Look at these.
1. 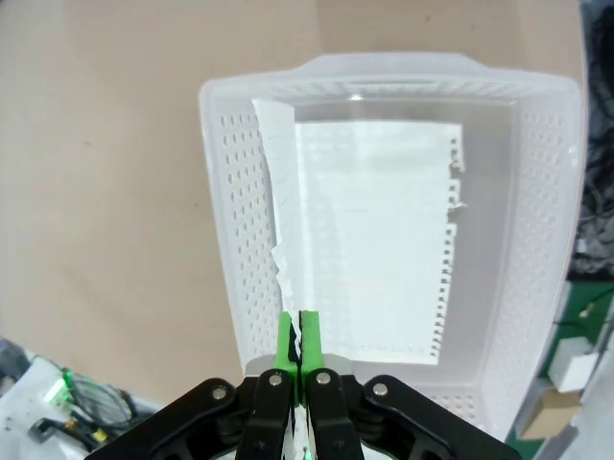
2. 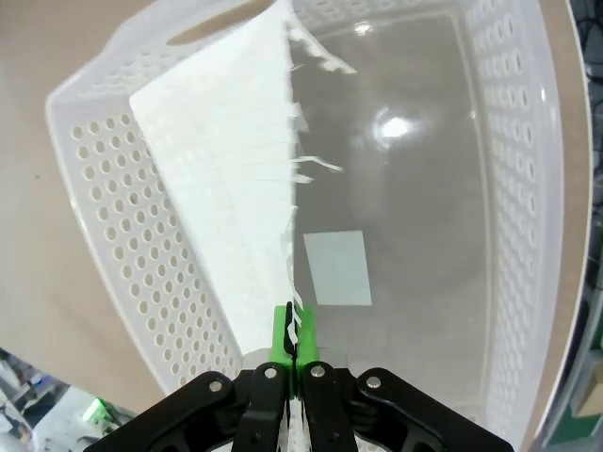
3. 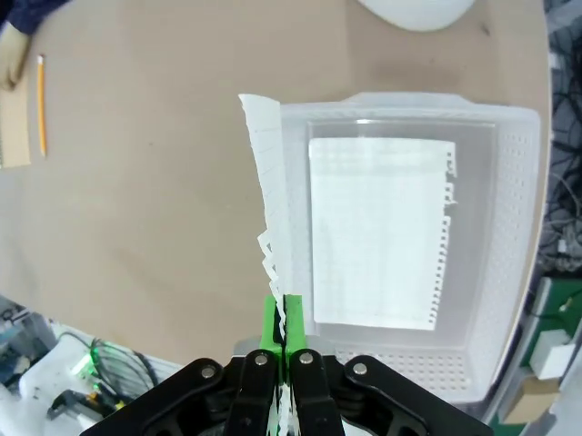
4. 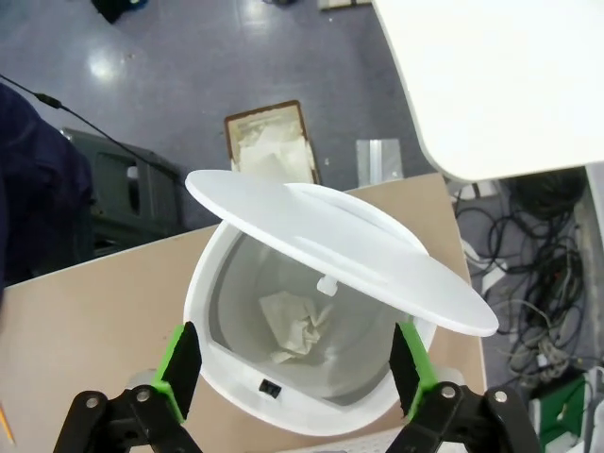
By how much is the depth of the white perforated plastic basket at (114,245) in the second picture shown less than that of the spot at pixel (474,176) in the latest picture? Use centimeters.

13.2cm

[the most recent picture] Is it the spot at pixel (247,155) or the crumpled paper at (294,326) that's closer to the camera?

the crumpled paper at (294,326)

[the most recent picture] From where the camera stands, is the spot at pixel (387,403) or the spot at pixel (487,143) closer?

the spot at pixel (387,403)

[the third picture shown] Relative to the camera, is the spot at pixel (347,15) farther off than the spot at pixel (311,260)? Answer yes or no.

no

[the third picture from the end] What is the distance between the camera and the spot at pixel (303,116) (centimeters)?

17.0cm

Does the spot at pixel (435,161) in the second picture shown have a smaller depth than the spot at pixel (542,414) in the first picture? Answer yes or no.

yes

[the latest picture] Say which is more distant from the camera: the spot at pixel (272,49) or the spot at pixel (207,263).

the spot at pixel (272,49)

